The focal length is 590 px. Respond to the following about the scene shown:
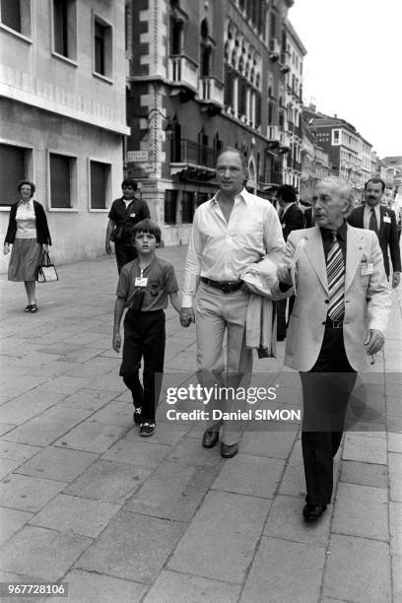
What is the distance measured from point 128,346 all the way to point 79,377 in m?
1.55

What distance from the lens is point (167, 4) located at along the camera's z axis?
2377cm

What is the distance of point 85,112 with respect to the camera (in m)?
16.5

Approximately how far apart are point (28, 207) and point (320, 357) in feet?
21.9

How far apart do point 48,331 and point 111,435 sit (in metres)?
3.69

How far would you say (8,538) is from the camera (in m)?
2.86

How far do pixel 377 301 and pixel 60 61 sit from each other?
46.6ft

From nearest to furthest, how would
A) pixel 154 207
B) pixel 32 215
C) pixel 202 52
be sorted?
1. pixel 32 215
2. pixel 154 207
3. pixel 202 52

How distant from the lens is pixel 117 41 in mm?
18234

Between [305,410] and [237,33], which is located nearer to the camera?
[305,410]

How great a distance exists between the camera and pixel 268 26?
137ft

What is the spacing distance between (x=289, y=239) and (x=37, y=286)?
30.6 ft

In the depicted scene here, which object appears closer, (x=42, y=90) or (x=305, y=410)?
(x=305, y=410)

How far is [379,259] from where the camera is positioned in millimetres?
3180

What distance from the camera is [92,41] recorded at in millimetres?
16766

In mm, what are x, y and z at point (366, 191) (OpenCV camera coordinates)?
(1927, -1283, 6902)

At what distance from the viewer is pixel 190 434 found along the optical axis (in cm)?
430

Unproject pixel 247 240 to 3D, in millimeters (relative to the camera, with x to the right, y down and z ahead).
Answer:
(304, -394, 3840)

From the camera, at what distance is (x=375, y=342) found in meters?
3.02

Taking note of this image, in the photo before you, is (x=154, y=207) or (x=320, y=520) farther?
(x=154, y=207)

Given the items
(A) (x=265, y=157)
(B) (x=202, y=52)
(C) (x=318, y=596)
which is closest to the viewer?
(C) (x=318, y=596)

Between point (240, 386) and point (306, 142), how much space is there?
233 ft

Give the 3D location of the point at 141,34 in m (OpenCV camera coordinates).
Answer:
(-2.33, -10.41, 23.09)
